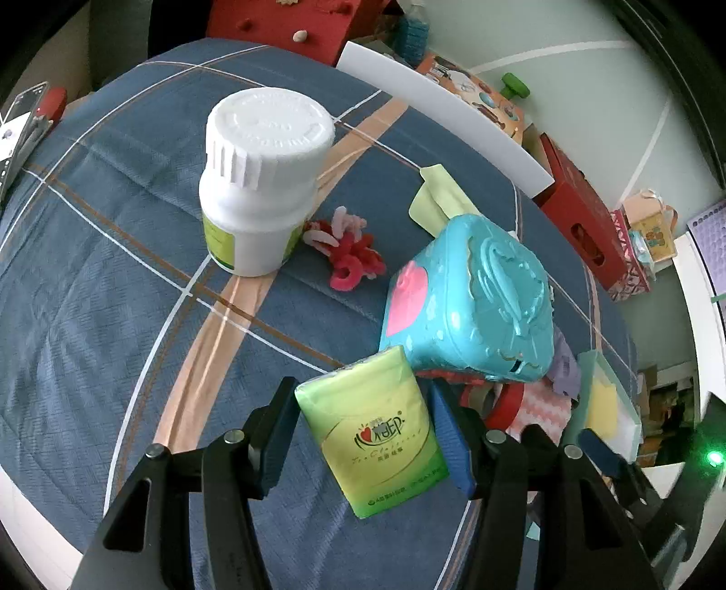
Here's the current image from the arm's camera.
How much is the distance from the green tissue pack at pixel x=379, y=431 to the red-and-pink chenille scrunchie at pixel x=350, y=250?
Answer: 0.111 meters
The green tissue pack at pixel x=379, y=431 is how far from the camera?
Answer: 0.097 meters
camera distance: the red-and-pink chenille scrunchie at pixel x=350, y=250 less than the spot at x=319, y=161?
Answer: No
